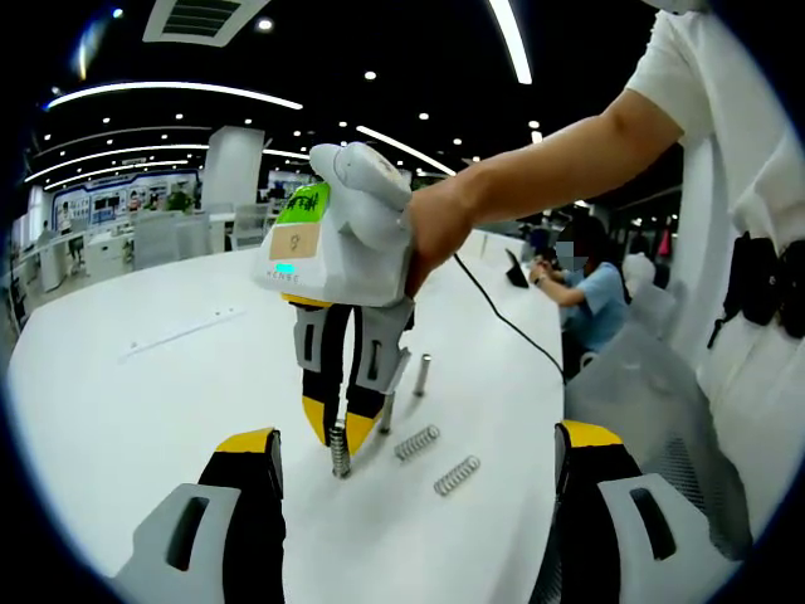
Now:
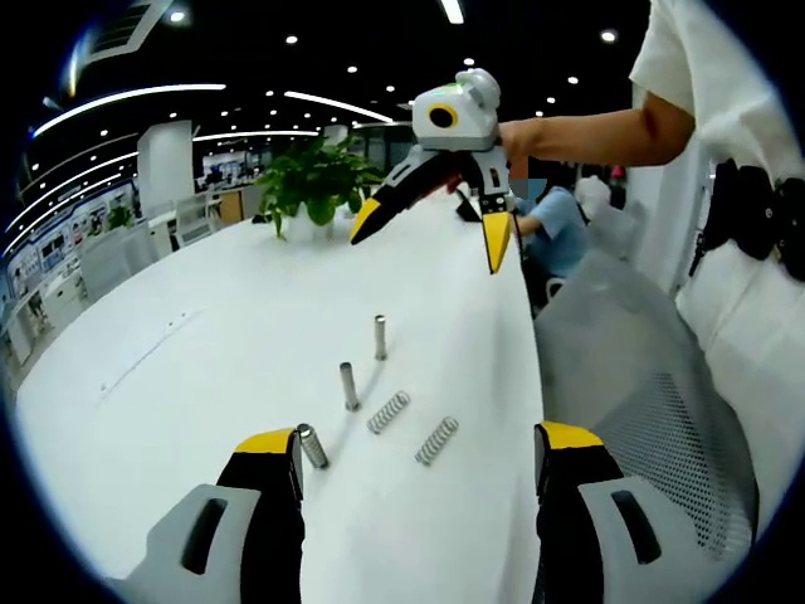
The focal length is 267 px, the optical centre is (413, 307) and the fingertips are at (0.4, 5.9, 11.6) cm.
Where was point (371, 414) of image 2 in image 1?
[400, 441]
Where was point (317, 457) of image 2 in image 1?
[341, 466]
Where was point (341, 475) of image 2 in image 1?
[361, 488]
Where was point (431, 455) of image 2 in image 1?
[449, 487]
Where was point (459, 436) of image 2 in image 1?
[479, 474]
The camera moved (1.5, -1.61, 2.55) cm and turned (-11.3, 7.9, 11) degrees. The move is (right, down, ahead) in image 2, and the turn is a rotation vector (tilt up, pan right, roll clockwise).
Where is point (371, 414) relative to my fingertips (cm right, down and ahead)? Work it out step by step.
Same point in image 1: (400, 441)
Lens distortion: too large to triangulate
Estimated depth ≈ 25.3 cm
Right of the camera ≈ -4.2 cm
Down from the camera ≈ 10.9 cm
From the fingertips = (right, down, depth) - fingertips = (-4.2, 10.9, 25.3) - (0.4, 5.9, 11.6) = (-4.6, 5.0, 13.7) cm
Between the fingers? no
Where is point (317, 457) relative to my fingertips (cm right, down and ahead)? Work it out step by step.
Same point in image 1: (341, 466)
Lens distortion: noticeable, but triangulation still works here
With the camera's turn undone = (341, 466) rotated by (11.3, -7.9, -11) degrees = (335, 419)
Parallax in y = 419 - 457 = -38 px
Pixels from centre = 419 - 307 = 112 px
Depth = (focal length * move down - pixels from centre * move ahead) / parallax = (267 * (-1.61) - 112 * 2.55) / (-38) = (-429.87 - 285.6) / (-38) = -715.47 / (-38) = 18.8 cm
Right of the camera ≈ -8.0 cm
Down from the camera ≈ 12.6 cm
From the fingertips = (right, down, depth) - fingertips = (-8.0, 12.6, 18.8) - (0.4, 5.9, 11.6) = (-8.4, 6.7, 7.2) cm
Between the fingers? no
